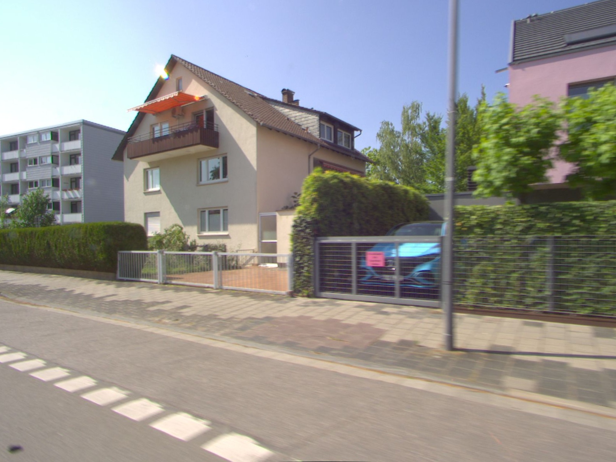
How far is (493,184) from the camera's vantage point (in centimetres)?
709

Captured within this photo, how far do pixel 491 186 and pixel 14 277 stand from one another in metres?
17.5

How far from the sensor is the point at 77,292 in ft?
37.3

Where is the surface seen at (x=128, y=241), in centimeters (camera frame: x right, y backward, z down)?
(-640, -1379, 38)

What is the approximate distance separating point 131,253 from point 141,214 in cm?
1292

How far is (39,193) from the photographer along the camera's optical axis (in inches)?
1534

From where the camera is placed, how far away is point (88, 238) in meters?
13.8

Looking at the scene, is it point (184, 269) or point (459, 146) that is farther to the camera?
point (184, 269)

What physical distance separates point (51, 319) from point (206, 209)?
1470cm

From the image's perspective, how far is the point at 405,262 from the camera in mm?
8163

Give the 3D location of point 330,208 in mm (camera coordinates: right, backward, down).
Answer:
(551, -9052, -504)

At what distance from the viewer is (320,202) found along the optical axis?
29.5 feet

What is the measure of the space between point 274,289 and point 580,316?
6838mm

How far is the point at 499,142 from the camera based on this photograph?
21.1 ft

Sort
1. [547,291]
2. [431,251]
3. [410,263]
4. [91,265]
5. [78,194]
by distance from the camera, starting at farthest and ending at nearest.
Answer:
1. [78,194]
2. [91,265]
3. [431,251]
4. [410,263]
5. [547,291]

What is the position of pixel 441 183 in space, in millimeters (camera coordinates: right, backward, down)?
(7006, -19639, -2374)

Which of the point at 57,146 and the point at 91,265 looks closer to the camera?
the point at 91,265

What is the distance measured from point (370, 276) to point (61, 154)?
48.9m

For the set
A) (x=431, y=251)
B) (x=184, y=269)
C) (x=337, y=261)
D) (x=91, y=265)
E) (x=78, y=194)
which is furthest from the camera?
(x=78, y=194)

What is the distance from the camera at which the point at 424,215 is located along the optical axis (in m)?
14.2

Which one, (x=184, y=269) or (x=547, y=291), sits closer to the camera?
(x=547, y=291)

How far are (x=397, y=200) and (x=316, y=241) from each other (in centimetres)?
461

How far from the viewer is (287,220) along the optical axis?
18.2 m
